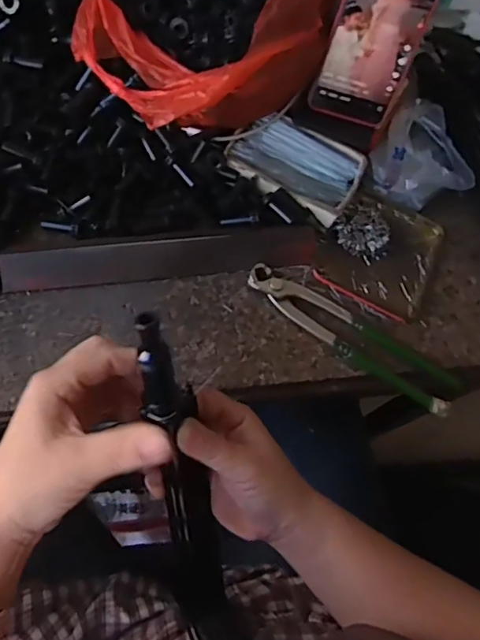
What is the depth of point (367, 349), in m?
0.456
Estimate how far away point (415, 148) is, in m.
0.528
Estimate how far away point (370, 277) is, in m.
0.499
